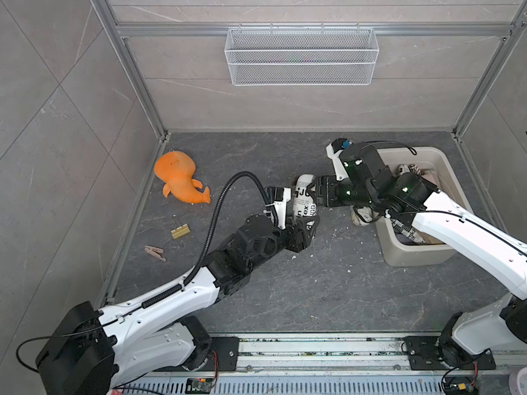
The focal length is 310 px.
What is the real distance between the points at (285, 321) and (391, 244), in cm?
33.5
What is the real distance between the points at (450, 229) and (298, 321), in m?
0.503
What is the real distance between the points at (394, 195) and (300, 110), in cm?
73.4
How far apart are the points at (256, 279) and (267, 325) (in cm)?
11.9
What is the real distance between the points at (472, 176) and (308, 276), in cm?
71.5
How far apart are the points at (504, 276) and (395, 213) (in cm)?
16.8
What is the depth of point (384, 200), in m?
0.533
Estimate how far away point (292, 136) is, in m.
1.224
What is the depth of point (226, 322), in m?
0.801
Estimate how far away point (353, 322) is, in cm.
80.2
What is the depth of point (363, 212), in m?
0.966
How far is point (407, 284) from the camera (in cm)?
86.5
